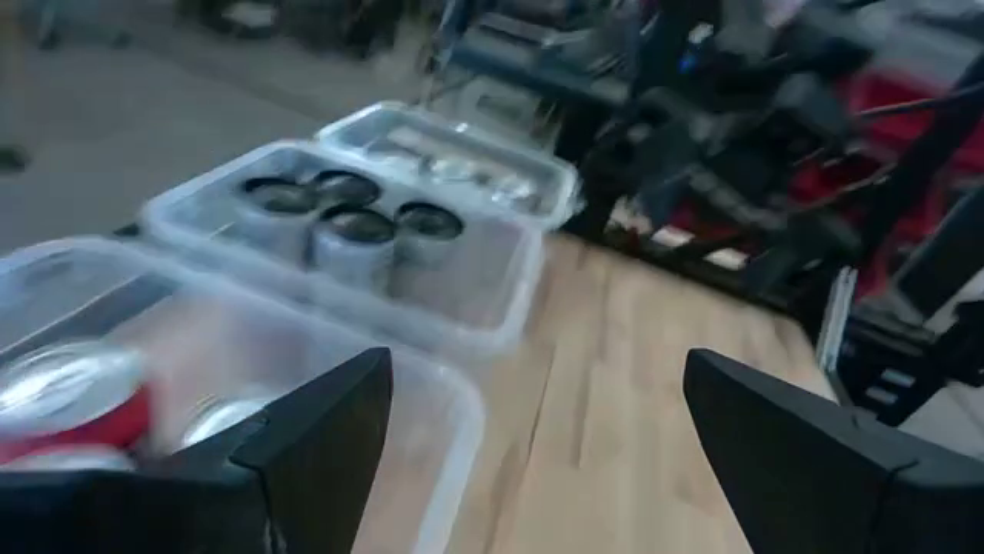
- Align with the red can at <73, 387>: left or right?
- Left
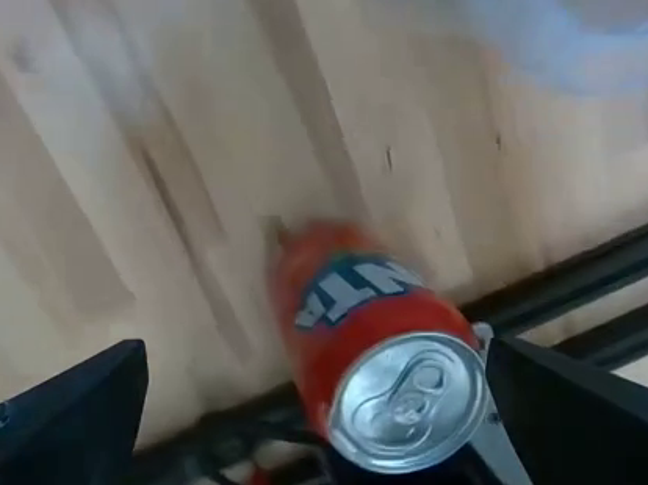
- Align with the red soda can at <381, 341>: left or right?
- Right
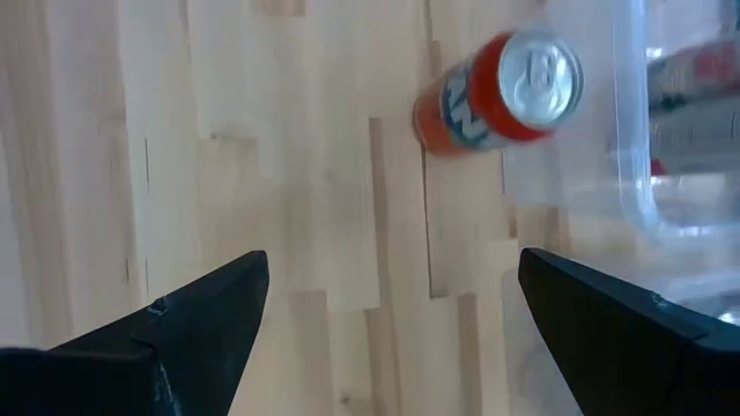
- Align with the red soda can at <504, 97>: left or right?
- Right
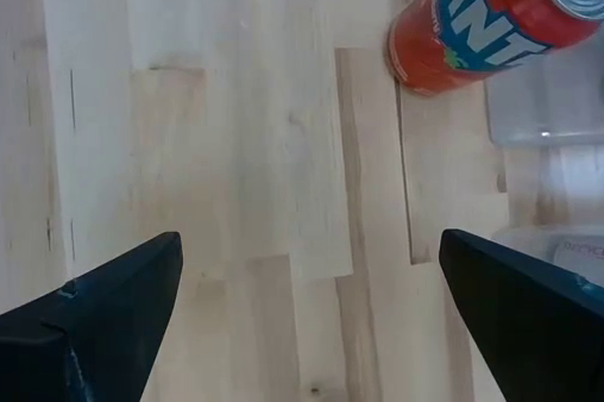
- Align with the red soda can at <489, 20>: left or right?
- Right
